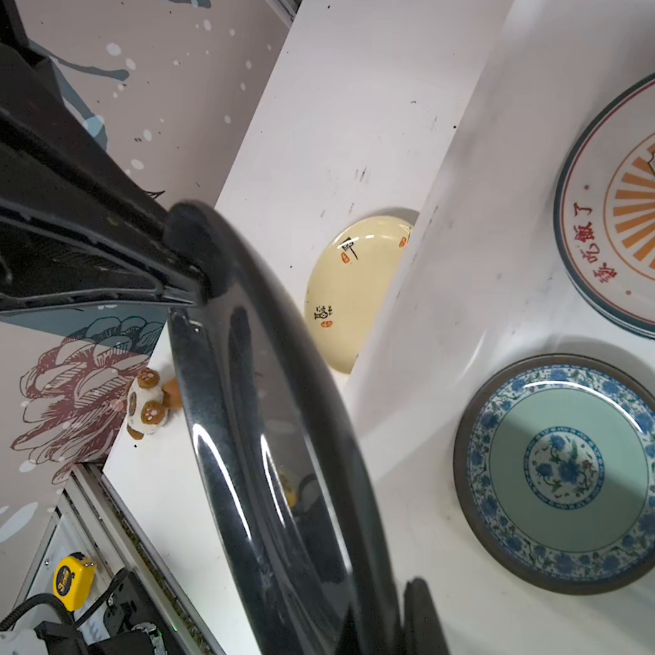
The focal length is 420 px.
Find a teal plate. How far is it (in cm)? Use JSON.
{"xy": [569, 454], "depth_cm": 30.5}
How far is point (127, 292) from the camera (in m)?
0.14
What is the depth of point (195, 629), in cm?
47.2
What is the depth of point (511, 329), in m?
0.34
